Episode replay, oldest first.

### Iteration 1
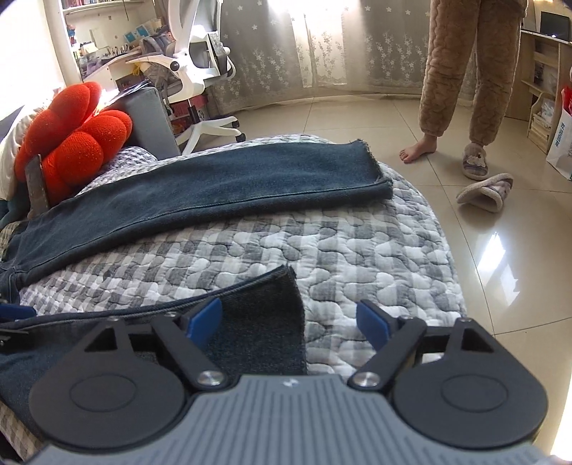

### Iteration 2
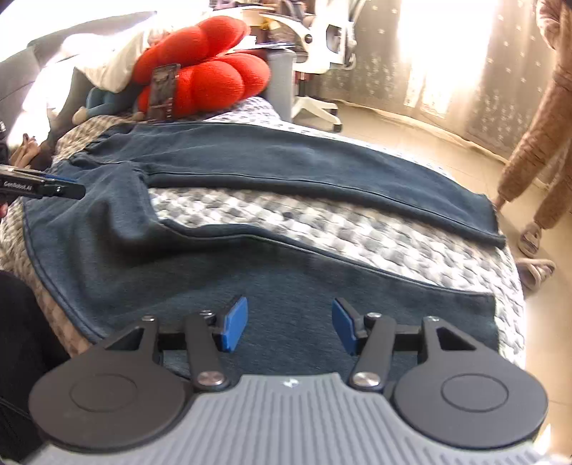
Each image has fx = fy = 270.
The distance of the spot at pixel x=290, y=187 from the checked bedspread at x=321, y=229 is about 73 mm.
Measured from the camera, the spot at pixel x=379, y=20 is 1315 mm away.
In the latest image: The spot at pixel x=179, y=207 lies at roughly 303 mm from the camera.
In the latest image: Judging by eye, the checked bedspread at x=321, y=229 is 283 mm from the camera.
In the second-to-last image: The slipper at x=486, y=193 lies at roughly 672 mm from the camera.
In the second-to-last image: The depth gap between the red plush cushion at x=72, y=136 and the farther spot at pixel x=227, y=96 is 1345 mm.
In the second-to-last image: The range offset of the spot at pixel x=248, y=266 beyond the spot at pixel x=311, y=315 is 37 mm.
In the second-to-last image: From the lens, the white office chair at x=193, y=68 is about 1023 mm away.
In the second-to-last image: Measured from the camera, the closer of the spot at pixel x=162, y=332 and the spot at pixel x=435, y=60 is the spot at pixel x=162, y=332.
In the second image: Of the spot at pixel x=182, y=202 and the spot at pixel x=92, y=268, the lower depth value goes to the spot at pixel x=92, y=268.
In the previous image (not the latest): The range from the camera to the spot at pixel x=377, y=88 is 1608 mm.
